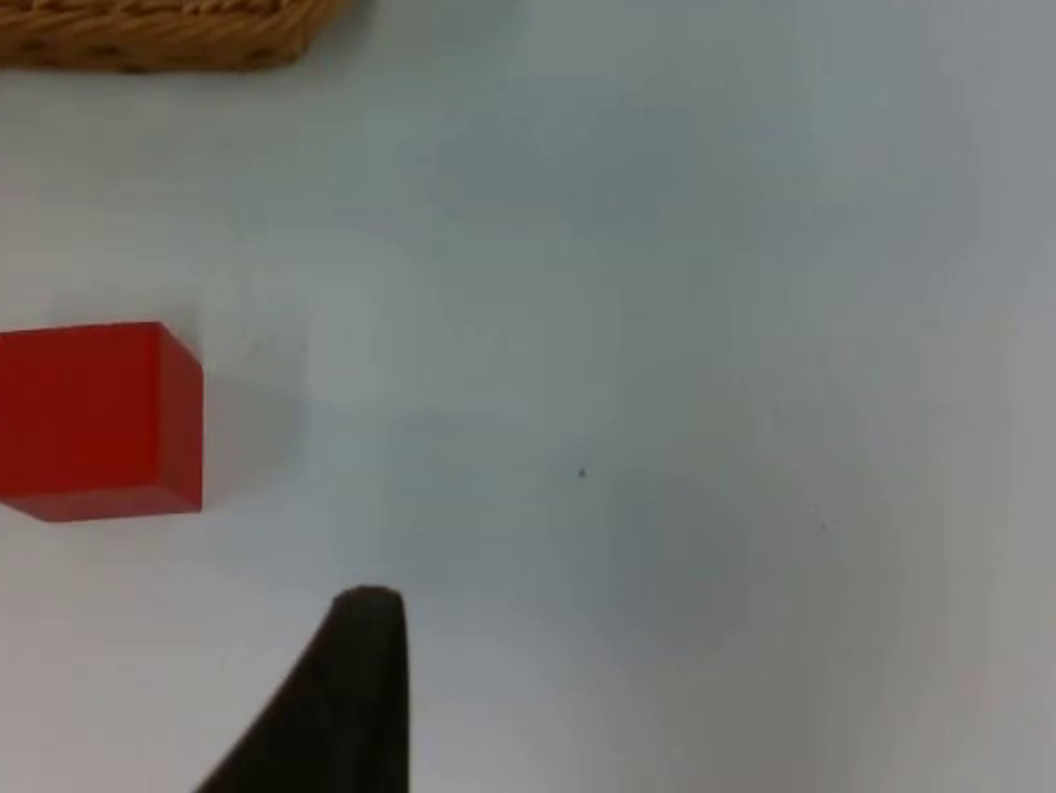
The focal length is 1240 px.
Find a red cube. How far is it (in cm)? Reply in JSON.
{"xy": [90, 420], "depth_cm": 35.2}
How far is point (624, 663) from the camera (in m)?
0.372
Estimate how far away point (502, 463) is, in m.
0.393
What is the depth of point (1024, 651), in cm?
36.8
